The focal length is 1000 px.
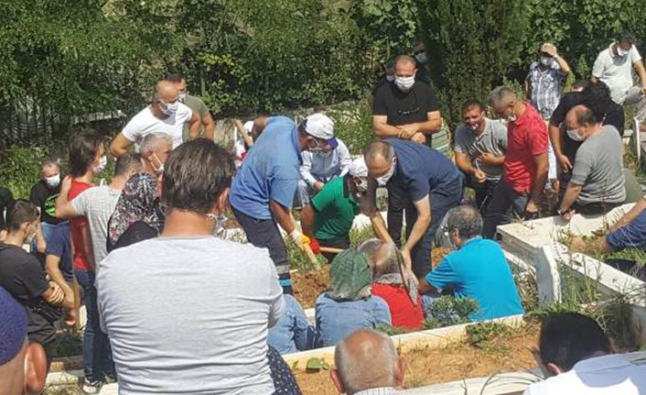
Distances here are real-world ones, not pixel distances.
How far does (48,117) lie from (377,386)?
10.6m

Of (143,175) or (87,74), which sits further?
(87,74)

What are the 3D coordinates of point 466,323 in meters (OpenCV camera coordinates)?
(0.87, 0.76, 6.04)

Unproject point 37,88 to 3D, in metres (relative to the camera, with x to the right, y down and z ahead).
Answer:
(-3.63, -1.38, 12.64)

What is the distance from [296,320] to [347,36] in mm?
9676

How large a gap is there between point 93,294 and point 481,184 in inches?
171

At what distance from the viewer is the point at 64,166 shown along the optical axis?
491 inches

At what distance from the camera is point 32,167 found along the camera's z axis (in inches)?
501

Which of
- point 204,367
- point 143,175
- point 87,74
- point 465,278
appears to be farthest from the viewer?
point 87,74

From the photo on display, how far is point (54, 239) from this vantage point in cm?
765

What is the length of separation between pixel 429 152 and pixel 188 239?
168 inches

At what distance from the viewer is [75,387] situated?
611 centimetres

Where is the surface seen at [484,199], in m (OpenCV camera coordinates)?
(1.52, 0.02, 9.37)

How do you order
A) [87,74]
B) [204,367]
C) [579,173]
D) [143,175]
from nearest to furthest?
[204,367] → [143,175] → [579,173] → [87,74]

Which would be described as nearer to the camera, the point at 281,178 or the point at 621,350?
the point at 621,350

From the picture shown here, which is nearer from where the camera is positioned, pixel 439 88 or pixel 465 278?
pixel 465 278

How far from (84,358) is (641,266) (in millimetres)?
3518

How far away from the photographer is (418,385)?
5199 mm

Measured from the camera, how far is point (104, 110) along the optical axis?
1338 centimetres

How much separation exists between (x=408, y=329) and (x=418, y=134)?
139 inches

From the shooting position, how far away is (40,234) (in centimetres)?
784

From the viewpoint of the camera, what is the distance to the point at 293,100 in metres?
15.0

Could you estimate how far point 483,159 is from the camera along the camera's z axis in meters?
9.10
